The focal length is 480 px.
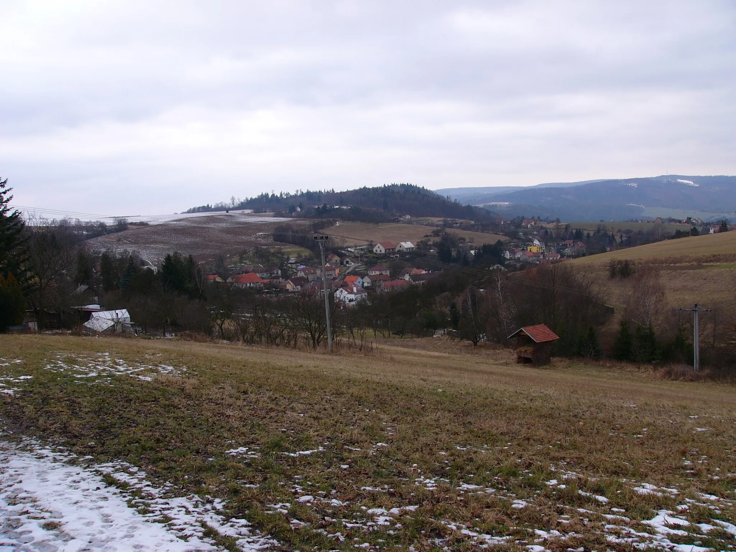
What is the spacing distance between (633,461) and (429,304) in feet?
199

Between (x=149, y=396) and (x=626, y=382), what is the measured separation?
84.7 ft

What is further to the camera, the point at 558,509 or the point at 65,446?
the point at 65,446

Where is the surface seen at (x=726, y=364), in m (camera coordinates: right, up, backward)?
(25.31, -6.28, -34.19)

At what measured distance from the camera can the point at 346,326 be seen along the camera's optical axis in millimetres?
42500

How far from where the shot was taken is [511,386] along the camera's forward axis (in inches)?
704

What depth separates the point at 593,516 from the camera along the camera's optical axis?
630cm

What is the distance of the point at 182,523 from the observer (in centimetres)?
573

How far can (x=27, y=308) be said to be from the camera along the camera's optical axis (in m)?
35.3

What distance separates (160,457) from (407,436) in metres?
4.52

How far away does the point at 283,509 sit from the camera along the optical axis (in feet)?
20.5

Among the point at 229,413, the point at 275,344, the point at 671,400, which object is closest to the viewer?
the point at 229,413

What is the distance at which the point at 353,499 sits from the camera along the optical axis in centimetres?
663

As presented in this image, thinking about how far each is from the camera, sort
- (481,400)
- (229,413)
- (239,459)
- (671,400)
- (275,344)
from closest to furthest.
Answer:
1. (239,459)
2. (229,413)
3. (481,400)
4. (671,400)
5. (275,344)

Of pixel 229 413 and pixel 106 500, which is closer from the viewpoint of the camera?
pixel 106 500

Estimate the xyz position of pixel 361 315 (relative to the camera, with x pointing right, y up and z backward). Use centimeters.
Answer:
(-87, -517, -6309)

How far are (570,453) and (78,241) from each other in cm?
8126

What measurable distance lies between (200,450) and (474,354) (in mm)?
38154

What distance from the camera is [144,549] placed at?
16.8 feet

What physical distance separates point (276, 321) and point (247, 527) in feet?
106

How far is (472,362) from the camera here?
33.0 m

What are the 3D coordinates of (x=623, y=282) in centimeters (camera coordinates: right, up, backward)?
(2934, -72, -5566)

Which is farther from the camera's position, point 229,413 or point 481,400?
point 481,400
